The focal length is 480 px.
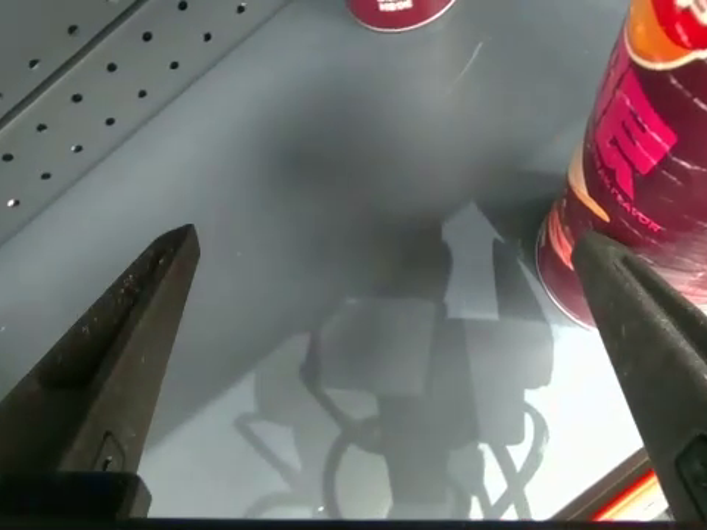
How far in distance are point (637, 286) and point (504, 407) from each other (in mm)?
104

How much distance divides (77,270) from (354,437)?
18.6cm

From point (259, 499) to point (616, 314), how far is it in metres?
0.168

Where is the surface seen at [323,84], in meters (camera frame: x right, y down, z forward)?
(-0.016, -0.097, 0.257)

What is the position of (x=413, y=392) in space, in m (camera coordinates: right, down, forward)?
(0.025, 0.054, 0.203)

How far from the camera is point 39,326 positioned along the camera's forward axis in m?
0.266

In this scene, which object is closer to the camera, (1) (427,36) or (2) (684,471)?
(2) (684,471)

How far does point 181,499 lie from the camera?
216 mm

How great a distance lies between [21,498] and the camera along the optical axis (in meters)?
0.060

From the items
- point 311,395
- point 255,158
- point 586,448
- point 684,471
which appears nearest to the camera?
point 684,471

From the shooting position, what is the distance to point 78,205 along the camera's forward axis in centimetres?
28.2

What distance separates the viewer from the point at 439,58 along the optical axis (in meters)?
0.243

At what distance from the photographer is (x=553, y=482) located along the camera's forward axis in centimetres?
18.0

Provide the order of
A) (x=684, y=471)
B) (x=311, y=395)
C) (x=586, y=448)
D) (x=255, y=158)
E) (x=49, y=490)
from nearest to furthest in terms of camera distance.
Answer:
(x=49, y=490)
(x=684, y=471)
(x=586, y=448)
(x=311, y=395)
(x=255, y=158)

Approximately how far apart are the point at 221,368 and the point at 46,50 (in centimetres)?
17.3

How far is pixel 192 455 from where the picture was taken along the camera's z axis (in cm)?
22.1

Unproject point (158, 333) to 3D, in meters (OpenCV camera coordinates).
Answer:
(-0.042, 0.015, 0.101)

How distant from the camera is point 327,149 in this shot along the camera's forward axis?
246 mm

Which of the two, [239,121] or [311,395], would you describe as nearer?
[311,395]

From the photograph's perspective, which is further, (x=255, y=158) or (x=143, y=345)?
(x=255, y=158)

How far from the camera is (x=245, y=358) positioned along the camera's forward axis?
0.227 metres

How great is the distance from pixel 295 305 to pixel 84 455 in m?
0.157

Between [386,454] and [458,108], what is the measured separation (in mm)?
163
